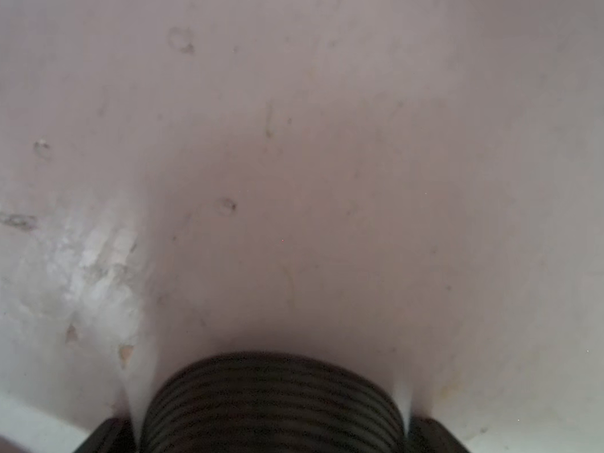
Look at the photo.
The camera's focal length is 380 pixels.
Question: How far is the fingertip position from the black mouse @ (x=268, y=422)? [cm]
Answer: 2.2

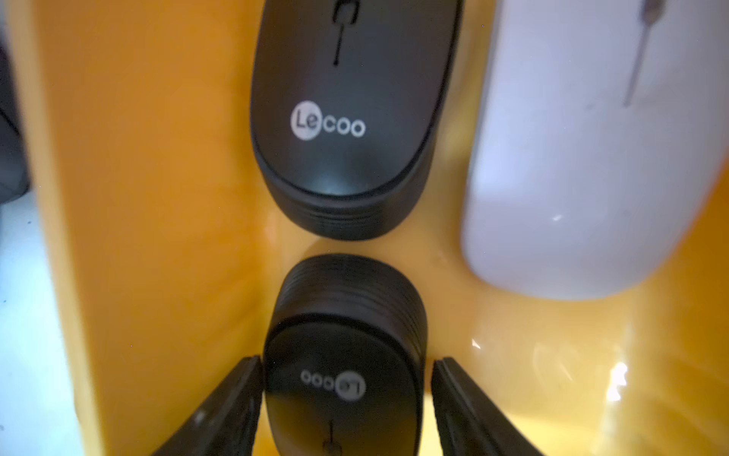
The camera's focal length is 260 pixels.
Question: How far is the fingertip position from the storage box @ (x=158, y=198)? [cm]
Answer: 8.3

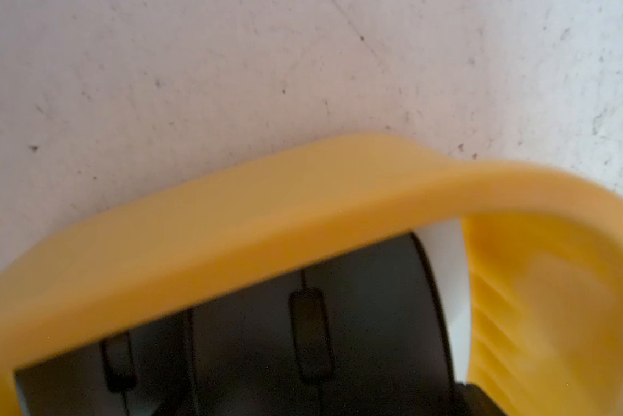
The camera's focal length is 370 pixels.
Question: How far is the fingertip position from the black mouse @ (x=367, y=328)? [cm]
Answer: 3.3

